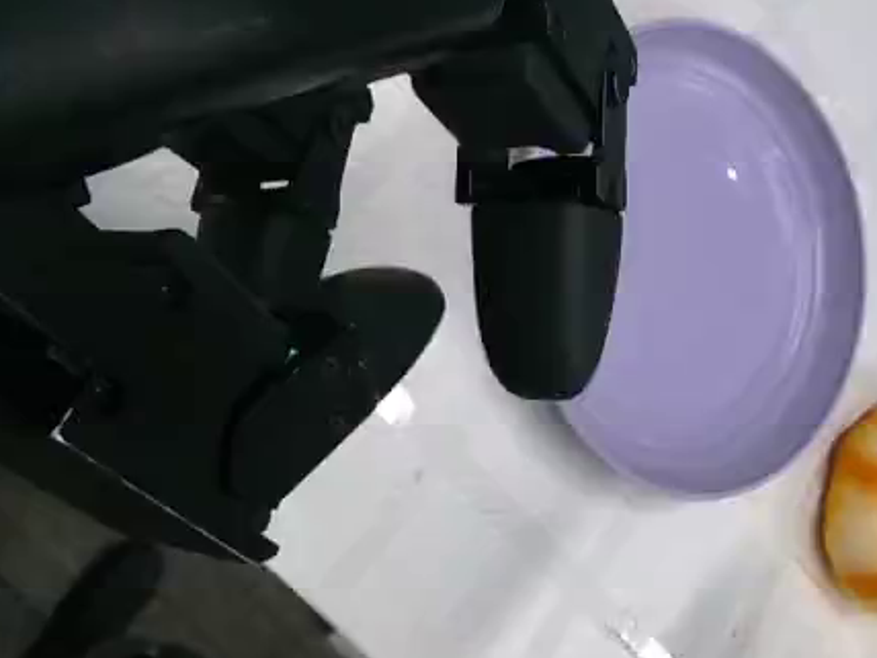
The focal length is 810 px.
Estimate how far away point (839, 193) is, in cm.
38.0
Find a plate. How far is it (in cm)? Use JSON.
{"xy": [740, 294], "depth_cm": 36.2}
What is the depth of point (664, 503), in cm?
33.7
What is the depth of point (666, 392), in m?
0.335
